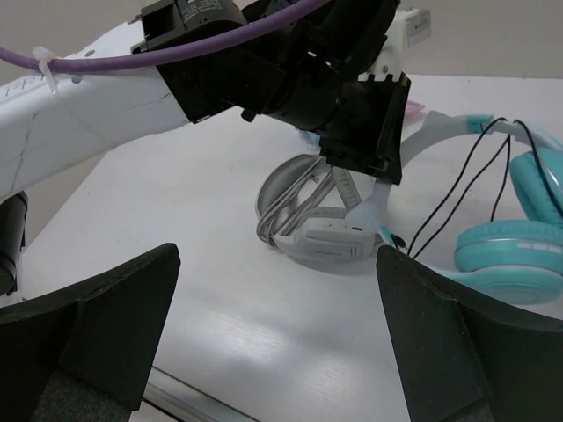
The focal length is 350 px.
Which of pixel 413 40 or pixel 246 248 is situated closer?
pixel 413 40

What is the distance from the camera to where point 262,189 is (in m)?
0.592

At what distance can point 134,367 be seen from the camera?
108mm

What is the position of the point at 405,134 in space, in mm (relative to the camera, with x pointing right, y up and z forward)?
(213, 137, 633)

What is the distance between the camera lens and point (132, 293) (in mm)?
106

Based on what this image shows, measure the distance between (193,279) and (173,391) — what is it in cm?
16.8

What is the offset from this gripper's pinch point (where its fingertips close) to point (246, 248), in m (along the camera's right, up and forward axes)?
(-0.065, -0.047, 0.429)

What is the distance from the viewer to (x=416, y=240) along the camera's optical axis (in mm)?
511

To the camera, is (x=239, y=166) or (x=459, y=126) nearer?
(x=459, y=126)

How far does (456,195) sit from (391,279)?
468 mm

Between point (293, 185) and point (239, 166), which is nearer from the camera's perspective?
point (293, 185)

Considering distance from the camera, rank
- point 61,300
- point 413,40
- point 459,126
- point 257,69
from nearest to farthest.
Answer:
point 61,300, point 257,69, point 413,40, point 459,126

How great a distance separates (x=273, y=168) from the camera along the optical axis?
2.194 feet

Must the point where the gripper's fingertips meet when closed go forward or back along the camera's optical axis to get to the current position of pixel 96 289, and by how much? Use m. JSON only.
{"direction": "back", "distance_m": 0.057}

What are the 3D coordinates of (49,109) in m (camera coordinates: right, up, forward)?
(-0.142, 0.059, 0.203)

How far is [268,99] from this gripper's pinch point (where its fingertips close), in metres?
0.127

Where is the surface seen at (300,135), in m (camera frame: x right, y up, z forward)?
(0.023, 0.147, 0.701)

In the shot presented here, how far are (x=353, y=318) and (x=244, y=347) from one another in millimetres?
157

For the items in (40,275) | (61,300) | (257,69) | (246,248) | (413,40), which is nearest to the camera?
(61,300)

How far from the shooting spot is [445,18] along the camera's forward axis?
60.6 centimetres

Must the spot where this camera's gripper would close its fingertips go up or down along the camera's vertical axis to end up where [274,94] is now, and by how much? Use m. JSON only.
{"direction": "up", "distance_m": 0.098}

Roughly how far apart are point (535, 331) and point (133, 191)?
2.527 ft

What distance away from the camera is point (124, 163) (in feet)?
2.600

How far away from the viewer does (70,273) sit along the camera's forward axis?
2.106ft

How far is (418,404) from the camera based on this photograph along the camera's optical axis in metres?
0.102

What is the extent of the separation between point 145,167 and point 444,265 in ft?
2.071

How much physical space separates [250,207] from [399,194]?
0.853 feet
